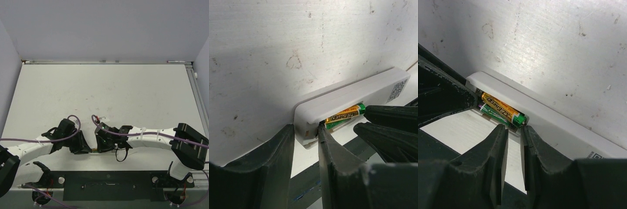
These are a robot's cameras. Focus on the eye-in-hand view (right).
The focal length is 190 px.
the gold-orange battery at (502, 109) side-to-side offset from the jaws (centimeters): left: 0.9
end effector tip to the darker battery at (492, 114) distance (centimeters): 2.3
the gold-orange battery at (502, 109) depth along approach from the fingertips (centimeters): 1.3
